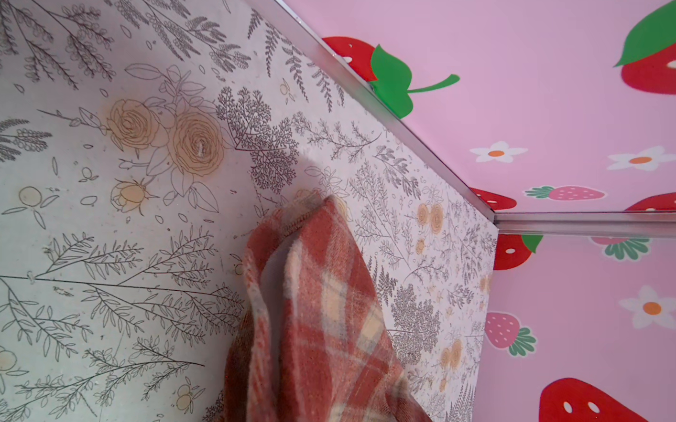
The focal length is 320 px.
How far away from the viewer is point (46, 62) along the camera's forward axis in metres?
0.143

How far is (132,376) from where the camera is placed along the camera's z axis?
169 millimetres

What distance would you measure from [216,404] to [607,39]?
0.385 m

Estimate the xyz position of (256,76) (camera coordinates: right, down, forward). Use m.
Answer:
(-0.063, -0.093, 0.242)

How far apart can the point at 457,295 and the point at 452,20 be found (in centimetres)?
37.5

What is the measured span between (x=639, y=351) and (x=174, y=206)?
0.688 metres

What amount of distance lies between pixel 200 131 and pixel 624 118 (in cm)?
40.3

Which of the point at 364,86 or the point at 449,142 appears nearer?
the point at 364,86

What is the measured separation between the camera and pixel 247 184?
23.5 cm

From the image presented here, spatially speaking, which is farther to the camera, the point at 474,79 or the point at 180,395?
the point at 474,79

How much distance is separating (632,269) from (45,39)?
760 mm

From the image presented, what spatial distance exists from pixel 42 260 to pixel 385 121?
33.1 cm

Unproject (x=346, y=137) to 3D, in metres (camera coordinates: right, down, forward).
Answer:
(0.004, -0.065, 0.323)

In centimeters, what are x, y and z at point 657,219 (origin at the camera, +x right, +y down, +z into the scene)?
(46.2, 1.7, 57.3)

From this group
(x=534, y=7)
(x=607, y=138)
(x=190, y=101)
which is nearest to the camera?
(x=190, y=101)

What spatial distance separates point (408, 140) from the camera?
421mm

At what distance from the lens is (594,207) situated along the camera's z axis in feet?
1.954

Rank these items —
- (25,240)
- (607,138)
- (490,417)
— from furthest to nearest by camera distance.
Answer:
(490,417) > (607,138) > (25,240)

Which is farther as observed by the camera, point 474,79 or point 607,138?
point 607,138

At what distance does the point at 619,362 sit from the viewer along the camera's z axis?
56.4cm

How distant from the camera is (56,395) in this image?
139 mm

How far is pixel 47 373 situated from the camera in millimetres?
137

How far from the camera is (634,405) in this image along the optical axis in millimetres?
541
